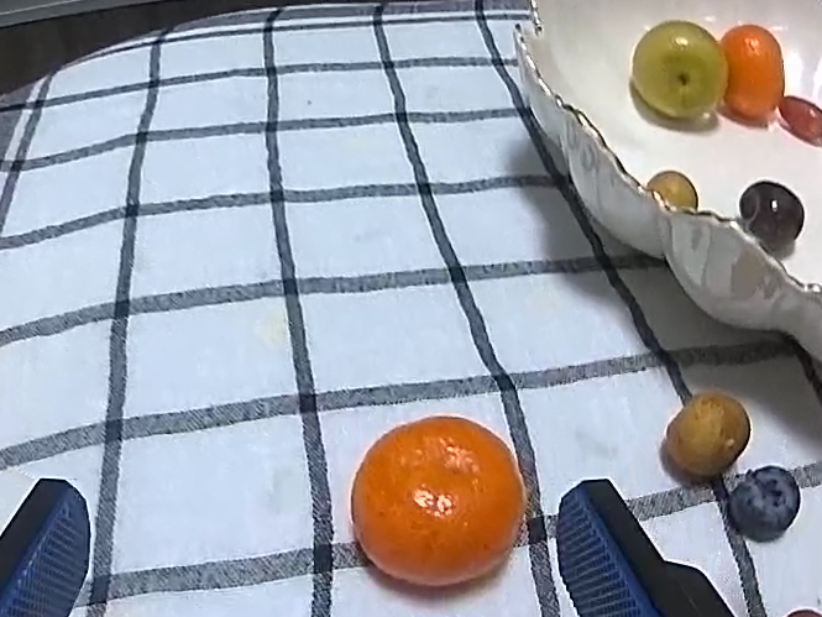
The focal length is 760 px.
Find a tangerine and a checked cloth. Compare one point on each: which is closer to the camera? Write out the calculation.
Tangerine: at (436, 501), depth ~ 17.3 cm
Checked cloth: at (205, 244), depth ~ 28.5 cm
Comparison: 17.3 < 28.5
Closer to the camera: tangerine
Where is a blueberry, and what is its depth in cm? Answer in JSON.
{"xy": [764, 501], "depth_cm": 18.5}
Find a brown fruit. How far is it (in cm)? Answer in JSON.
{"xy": [706, 437], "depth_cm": 19.5}
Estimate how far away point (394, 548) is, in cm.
17.3
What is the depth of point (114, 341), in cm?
25.1
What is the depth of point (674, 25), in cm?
31.3
